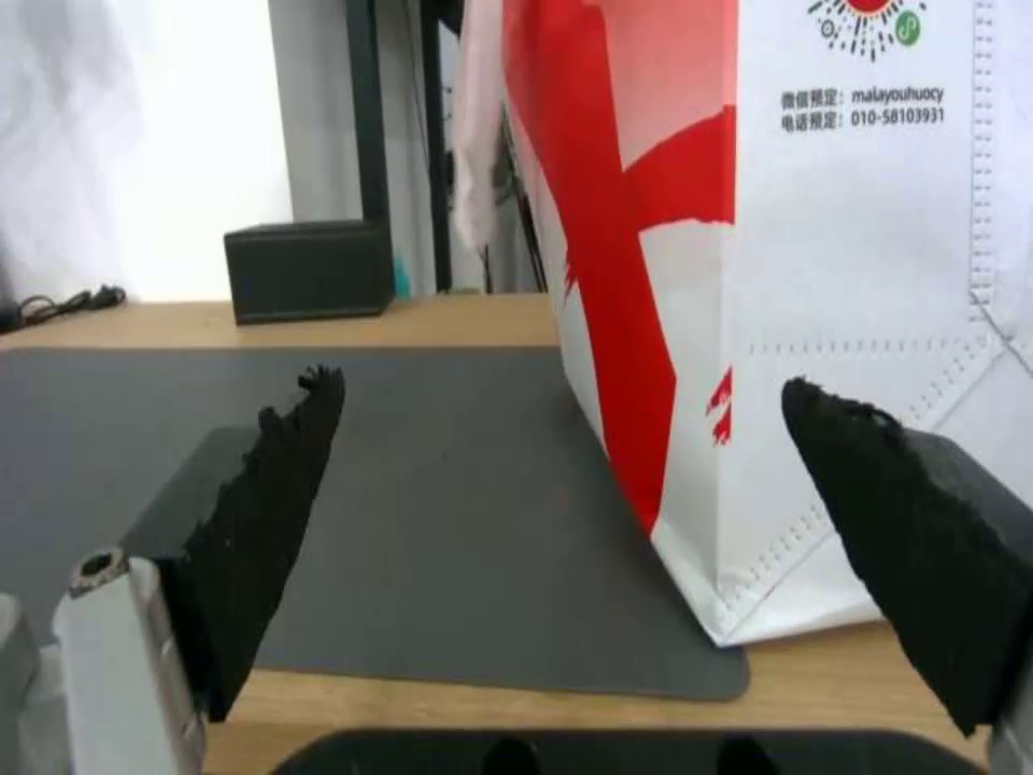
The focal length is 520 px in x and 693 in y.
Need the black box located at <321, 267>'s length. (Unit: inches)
Maybe 8.5 in.
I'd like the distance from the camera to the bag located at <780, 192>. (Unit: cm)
About 19.4 cm from the camera.
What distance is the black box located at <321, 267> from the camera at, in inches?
The depth is 27.9 in.
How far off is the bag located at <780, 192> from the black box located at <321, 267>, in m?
The distance is about 0.636 m.
